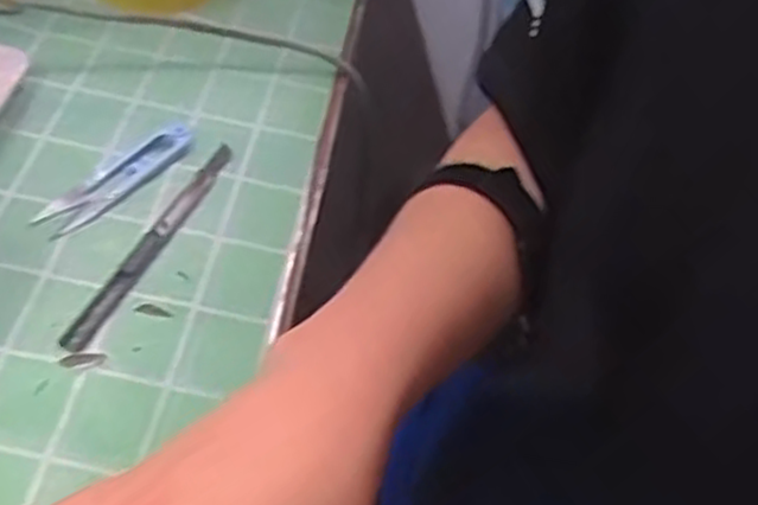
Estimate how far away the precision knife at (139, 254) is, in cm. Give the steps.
Opposite edges: (231, 150), (66, 350)
Physical size across the view ≈ 13.6 cm
Size in pixels = √((231 - 66)² + (350 - 150)²) = 259 px
Focal length ≈ 880 px
Distance = focal length · physical size / size in pixels = 880 · 13.6 / 259 = 46.2 cm
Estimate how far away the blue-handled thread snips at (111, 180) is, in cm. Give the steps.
Opposite edges: (49, 239), (193, 137)
Physical size across the view ≈ 9.7 cm
Size in pixels = √((193 - 49)² + (239 - 137)²) = 176 px
Distance = focal length · physical size / size in pixels = 880 · 9.7 / 176 = 48.5 cm
